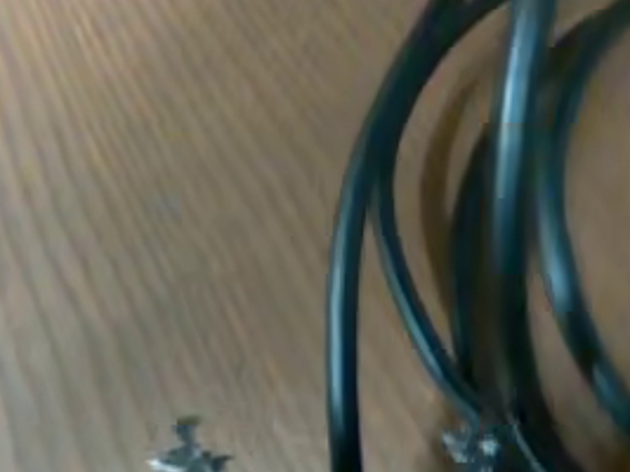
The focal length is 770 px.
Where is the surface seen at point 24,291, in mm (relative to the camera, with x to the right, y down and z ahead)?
(-65, 12, 172)

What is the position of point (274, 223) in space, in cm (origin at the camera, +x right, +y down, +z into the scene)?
(-0.8, -0.3, 16.0)

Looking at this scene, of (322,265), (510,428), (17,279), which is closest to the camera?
(510,428)

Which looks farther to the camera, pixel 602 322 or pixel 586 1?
pixel 586 1

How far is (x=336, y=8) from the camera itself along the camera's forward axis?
0.583 ft

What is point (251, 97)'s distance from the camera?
175 mm

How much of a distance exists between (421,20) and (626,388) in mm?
84

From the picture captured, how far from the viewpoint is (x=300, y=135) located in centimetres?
16.7

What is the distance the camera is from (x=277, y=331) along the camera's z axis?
0.15 meters

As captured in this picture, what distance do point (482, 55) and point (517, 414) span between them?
7.6 centimetres

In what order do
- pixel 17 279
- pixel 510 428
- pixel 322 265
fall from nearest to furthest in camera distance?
pixel 510 428 → pixel 322 265 → pixel 17 279

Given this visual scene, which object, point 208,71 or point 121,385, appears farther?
point 208,71

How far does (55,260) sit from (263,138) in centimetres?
5.4

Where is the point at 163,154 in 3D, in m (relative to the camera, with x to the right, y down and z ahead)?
(-0.034, -0.019, 0.176)

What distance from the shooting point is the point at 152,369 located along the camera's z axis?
0.511ft

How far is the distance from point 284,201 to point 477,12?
57mm

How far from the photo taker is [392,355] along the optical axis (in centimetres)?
14.3

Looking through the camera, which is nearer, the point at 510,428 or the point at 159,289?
the point at 510,428

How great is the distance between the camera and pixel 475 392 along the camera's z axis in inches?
5.31

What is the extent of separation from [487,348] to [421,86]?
0.178 feet

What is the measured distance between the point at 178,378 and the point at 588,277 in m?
0.08

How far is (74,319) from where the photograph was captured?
0.544 ft

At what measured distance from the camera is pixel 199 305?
158mm
